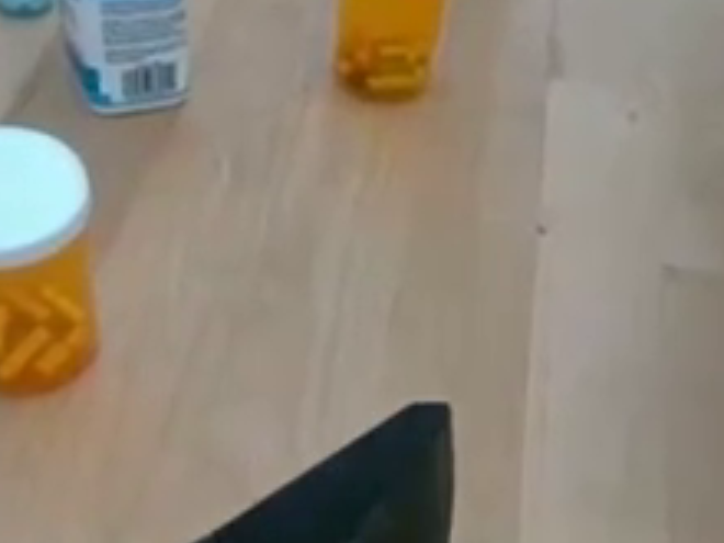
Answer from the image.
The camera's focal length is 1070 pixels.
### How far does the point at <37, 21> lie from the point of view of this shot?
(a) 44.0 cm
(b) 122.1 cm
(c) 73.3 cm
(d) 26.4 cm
a

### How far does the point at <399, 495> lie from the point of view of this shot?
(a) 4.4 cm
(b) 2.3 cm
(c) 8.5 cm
c

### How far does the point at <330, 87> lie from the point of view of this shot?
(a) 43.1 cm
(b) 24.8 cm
a

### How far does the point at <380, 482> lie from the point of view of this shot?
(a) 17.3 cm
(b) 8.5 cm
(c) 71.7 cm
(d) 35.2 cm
b

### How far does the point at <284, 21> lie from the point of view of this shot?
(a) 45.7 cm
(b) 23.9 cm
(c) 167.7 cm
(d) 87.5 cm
a

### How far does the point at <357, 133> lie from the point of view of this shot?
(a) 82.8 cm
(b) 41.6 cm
b

